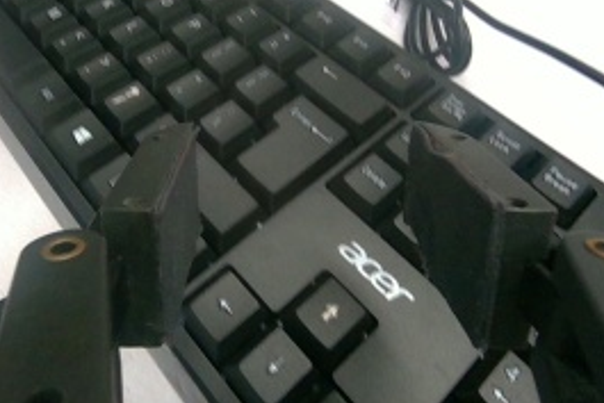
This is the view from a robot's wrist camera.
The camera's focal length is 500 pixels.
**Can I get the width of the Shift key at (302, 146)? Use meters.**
About 0.020 meters.

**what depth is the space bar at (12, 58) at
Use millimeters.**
182 millimeters or so.

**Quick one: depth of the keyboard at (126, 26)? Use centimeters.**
Roughly 18.8 centimeters.

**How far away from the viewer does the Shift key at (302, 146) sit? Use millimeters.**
About 155 millimeters.

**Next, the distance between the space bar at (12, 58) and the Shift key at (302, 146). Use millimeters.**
My estimate is 112 millimeters.

